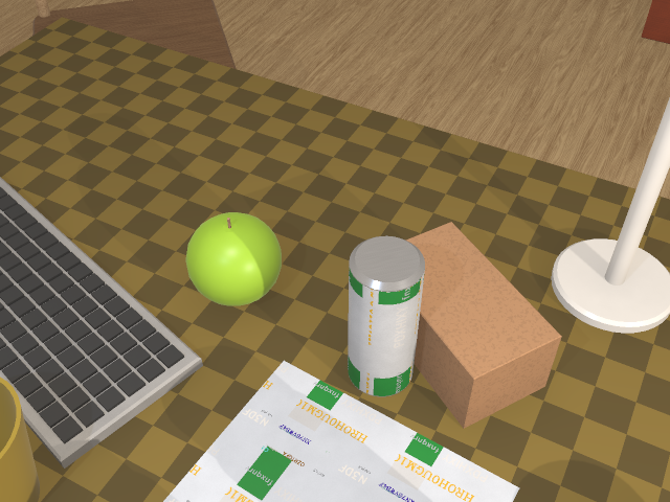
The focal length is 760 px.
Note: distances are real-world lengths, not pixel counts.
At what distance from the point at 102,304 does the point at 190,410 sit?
0.131 meters

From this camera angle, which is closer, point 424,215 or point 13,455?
point 13,455

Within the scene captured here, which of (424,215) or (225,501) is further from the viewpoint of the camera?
(424,215)

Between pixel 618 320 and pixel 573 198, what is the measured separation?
17.2cm

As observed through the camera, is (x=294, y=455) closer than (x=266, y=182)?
Yes

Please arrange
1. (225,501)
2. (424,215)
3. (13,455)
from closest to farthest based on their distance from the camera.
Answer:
(13,455)
(225,501)
(424,215)

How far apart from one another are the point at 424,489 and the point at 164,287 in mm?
295

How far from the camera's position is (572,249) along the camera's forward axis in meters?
0.704

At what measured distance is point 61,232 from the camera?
724 millimetres

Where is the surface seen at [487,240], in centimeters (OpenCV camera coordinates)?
(14.6, -1.1, 73.3)

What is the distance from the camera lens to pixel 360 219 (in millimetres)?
755

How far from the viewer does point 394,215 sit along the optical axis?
0.758 metres

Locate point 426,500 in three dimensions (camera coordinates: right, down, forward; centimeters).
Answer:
(6.6, 17.9, 54.7)

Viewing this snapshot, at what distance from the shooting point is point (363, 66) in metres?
2.551

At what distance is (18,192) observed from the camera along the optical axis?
0.785m

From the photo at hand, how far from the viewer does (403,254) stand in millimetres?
533

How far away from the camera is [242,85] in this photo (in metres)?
0.922

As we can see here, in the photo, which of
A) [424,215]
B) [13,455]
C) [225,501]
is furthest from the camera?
[424,215]

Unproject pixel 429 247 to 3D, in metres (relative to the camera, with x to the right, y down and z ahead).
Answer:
(0.078, -0.003, 0.633)

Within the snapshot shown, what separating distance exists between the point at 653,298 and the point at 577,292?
6.5 centimetres

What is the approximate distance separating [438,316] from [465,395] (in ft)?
0.204

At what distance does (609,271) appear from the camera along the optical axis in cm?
66.8

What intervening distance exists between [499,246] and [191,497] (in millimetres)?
364
